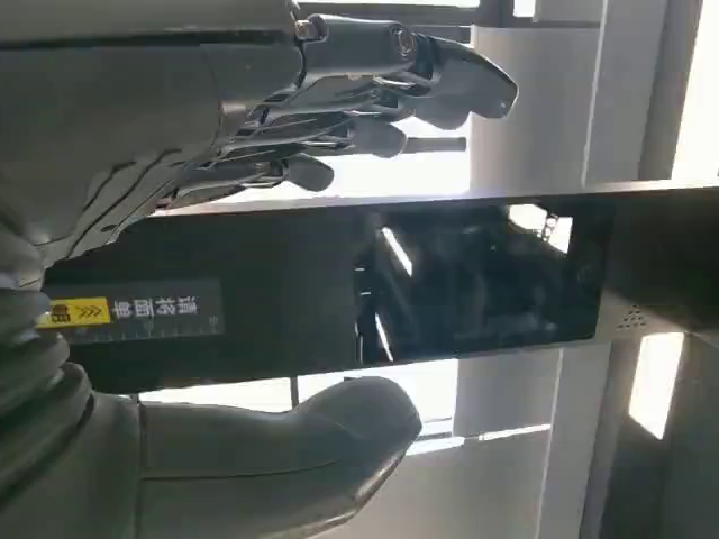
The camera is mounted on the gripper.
The estimated depth of the point at (509, 332) from the camera is 41.3 cm.
The distance from the camera to the scanner column @ (366, 282) is 37.4 cm.
Straight-line distance, the point at (339, 312) to the scanner column @ (366, 282): 3.1 cm.
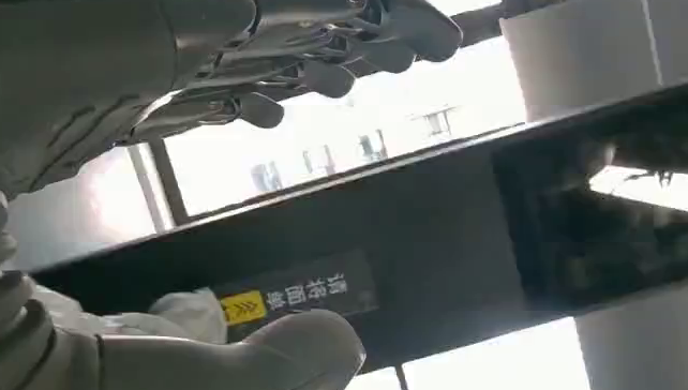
The estimated depth of the point at (492, 167) from the camera is 31.8 cm.
The distance from the camera to the point at (672, 145) is 32.5 cm.
Straight-line distance, the point at (492, 167) to the point at (645, 246): 12.0 cm.
